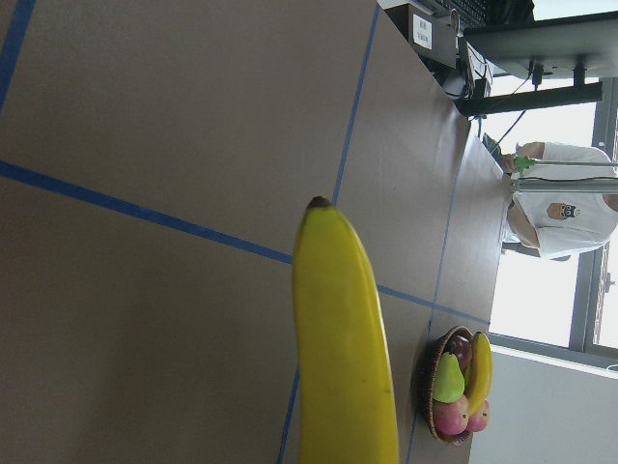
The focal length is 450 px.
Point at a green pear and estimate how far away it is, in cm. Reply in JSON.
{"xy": [449, 384], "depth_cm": 82.9}
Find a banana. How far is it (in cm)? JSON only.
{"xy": [342, 369], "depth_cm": 16.0}
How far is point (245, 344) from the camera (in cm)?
49.9
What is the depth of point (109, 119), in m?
0.359
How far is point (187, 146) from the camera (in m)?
0.419
